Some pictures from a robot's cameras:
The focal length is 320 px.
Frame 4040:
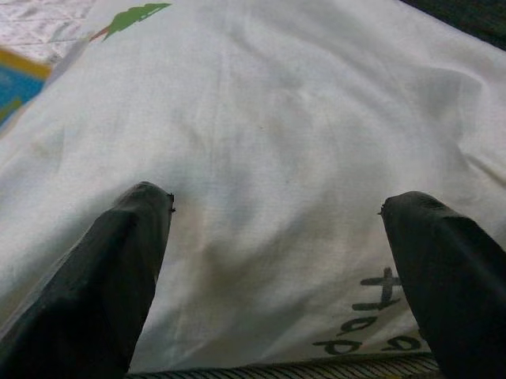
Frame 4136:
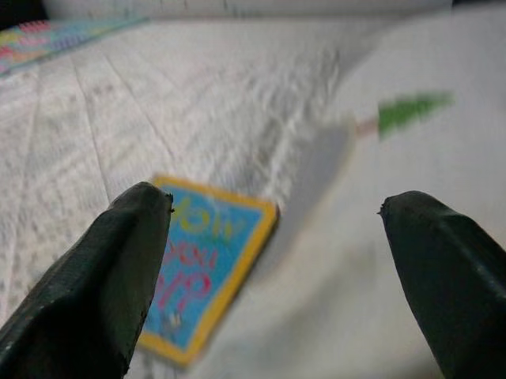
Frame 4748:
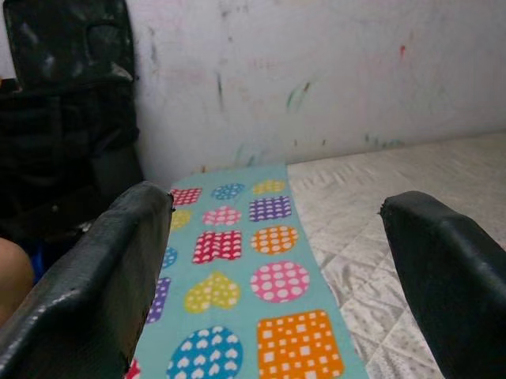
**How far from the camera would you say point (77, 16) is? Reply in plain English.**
Approximately 1093 millimetres.

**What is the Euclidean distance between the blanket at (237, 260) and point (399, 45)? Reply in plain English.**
Roughly 1043 millimetres in a straight line.

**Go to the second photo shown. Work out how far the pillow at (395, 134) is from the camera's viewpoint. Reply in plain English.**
About 197 millimetres from the camera.

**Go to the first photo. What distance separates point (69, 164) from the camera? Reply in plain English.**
Somewhere near 127 millimetres.

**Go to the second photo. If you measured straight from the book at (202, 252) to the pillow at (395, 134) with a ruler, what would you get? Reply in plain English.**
Approximately 199 millimetres.

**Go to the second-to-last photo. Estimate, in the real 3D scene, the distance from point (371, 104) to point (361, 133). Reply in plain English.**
My estimate is 34 millimetres.

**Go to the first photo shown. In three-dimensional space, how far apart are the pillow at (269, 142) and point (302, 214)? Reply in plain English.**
About 32 millimetres.

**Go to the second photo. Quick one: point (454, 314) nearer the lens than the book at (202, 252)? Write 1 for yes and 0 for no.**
1

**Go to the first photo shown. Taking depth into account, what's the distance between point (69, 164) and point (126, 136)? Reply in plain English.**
About 24 millimetres, straight-line.

